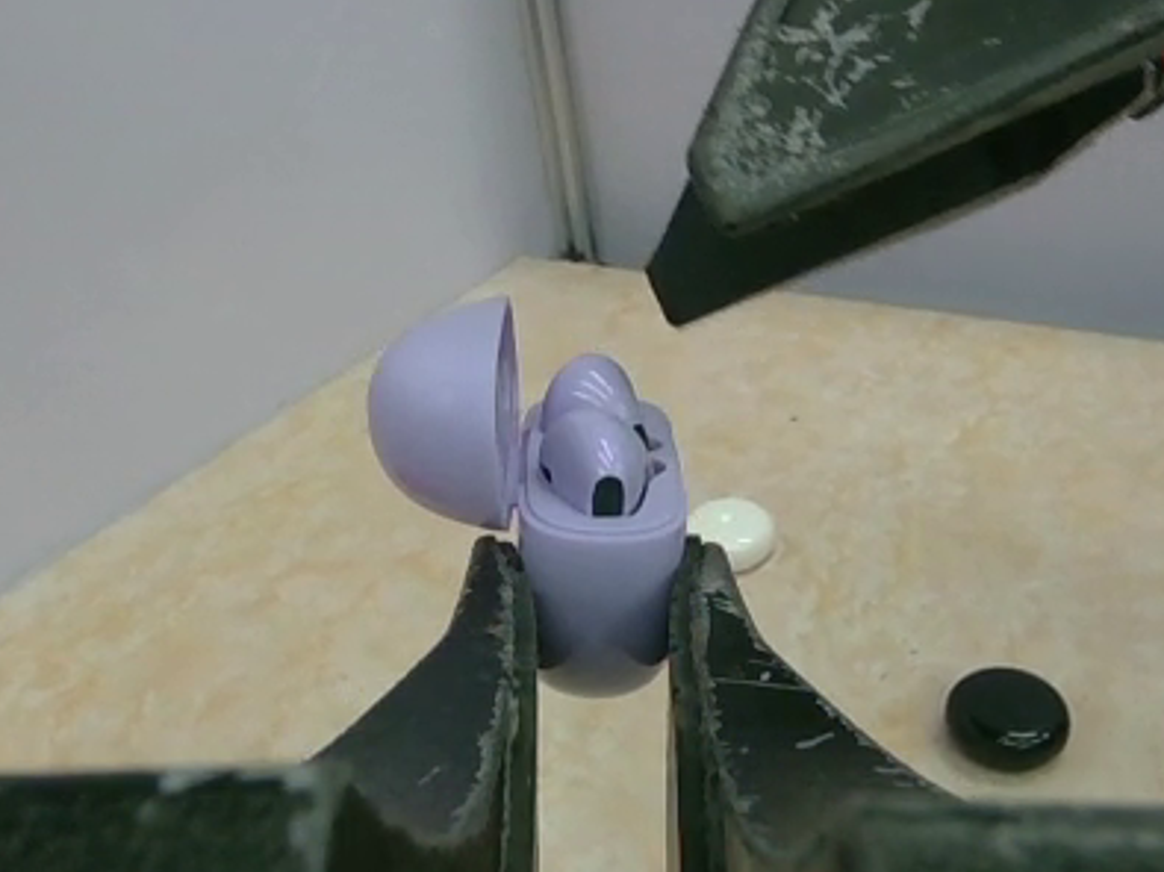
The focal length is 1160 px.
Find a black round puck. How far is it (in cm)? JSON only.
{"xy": [1009, 723], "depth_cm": 46.0}
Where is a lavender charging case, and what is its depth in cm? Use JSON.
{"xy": [602, 555], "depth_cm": 12.9}
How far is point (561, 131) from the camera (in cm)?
99.9
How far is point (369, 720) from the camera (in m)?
0.094
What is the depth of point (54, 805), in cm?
3.4
